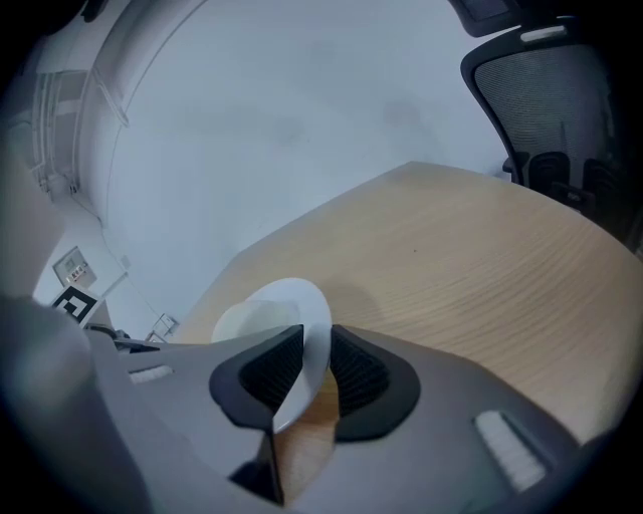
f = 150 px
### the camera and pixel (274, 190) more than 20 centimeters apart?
yes

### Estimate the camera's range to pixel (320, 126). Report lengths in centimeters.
45.3

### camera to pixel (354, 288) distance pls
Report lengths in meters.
0.178

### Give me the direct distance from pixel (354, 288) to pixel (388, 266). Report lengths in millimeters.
49

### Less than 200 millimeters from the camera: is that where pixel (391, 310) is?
yes

